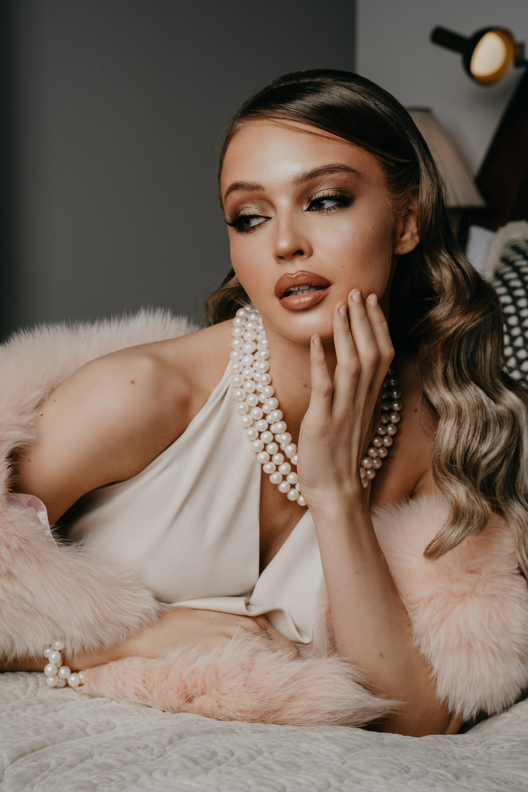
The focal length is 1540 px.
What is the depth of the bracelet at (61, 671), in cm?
122.0
